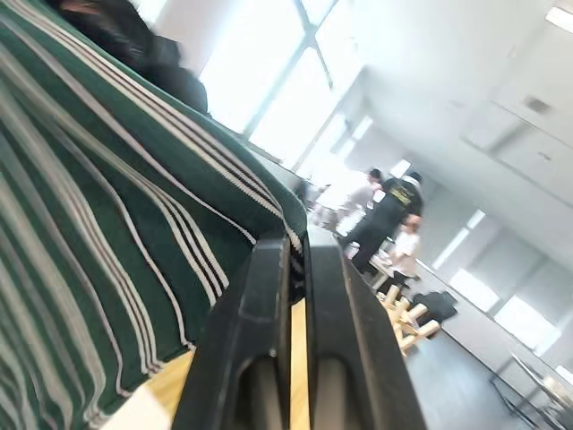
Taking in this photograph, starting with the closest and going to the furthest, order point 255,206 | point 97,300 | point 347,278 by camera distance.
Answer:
point 347,278 → point 255,206 → point 97,300

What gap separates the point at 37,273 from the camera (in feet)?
0.460

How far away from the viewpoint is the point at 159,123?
0.101m

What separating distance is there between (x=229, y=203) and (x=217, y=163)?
15 millimetres

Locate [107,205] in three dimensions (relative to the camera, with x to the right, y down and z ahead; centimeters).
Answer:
(-8.4, -0.9, 12.5)

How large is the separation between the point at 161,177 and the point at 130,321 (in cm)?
7.7

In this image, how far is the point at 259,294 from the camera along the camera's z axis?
6.4 cm

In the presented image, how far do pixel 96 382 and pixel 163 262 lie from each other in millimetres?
95

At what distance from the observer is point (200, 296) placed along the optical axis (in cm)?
11.9

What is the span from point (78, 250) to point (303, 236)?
0.118 m

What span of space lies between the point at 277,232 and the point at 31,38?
0.424 feet

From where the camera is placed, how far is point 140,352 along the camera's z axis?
139 mm

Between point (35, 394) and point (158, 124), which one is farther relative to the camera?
point (35, 394)

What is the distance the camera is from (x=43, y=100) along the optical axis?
114 millimetres

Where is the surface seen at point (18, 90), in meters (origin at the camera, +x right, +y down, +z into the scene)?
(-0.116, -0.058, 0.114)

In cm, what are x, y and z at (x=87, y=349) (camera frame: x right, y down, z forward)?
(-11.1, 6.7, 14.8)

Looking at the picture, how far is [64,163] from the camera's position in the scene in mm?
123

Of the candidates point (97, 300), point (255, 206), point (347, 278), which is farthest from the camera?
point (97, 300)

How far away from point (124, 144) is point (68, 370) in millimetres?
137

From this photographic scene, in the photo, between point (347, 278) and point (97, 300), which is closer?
point (347, 278)

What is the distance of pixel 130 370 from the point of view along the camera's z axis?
145 millimetres

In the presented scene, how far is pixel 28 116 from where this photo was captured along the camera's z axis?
120mm
